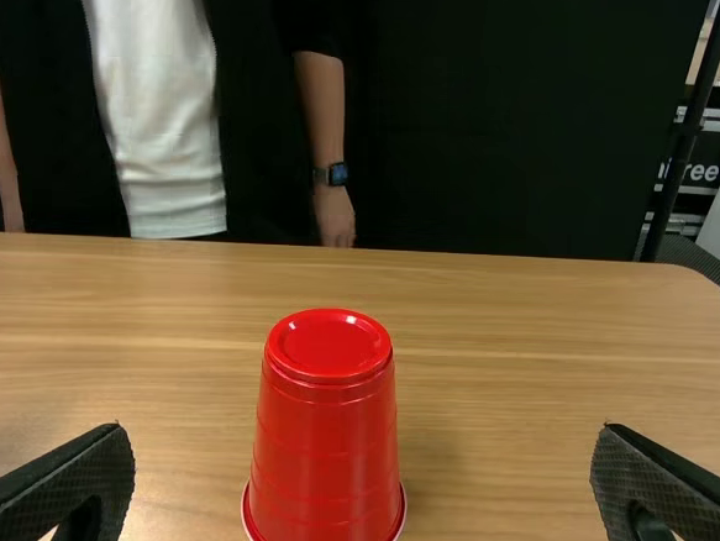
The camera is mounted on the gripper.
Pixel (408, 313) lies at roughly 19 inches from the camera.
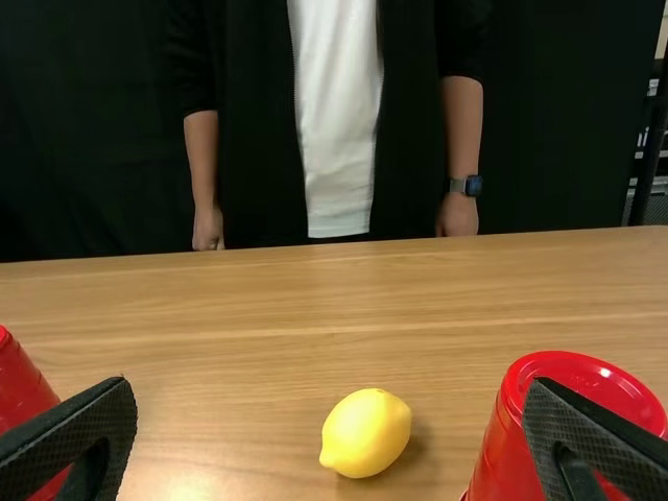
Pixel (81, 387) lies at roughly 15 inches from the camera.
